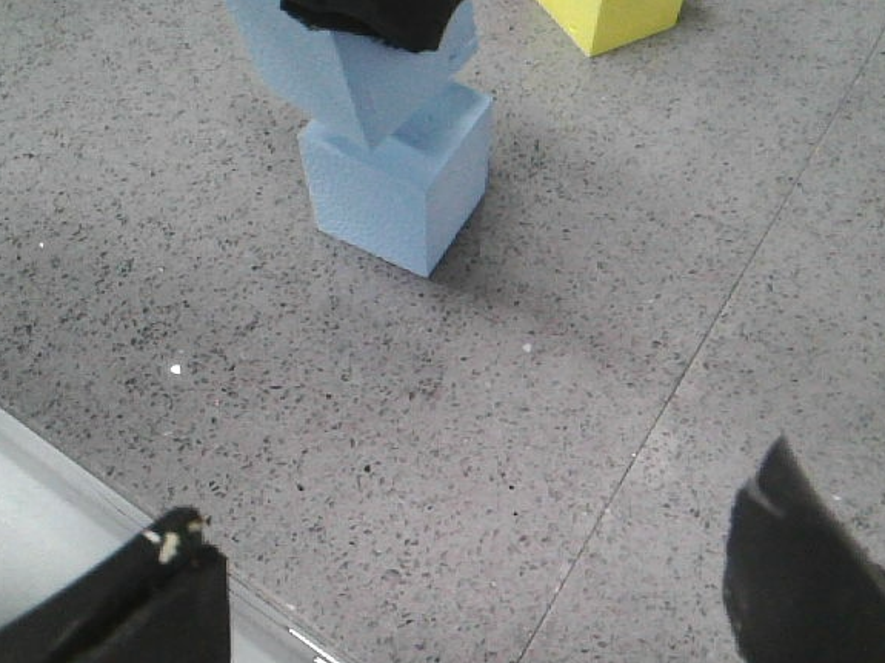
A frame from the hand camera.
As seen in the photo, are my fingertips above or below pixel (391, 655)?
above

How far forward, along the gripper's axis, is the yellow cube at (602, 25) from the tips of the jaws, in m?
0.345

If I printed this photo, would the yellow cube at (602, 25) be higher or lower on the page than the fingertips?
higher

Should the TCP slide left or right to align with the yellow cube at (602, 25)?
right

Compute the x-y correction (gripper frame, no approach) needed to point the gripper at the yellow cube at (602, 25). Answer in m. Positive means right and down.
0.073, -0.090

